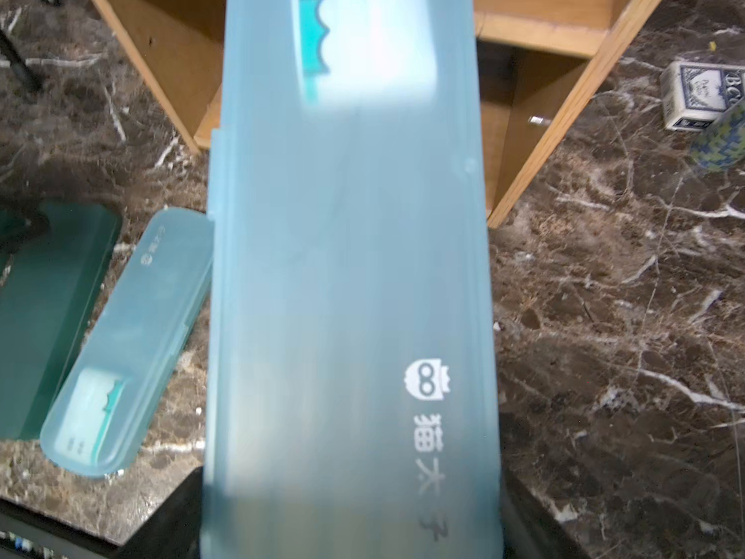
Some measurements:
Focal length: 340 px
width of the light blue case seen at x=105, y=407 in centimetres?
7.6 cm
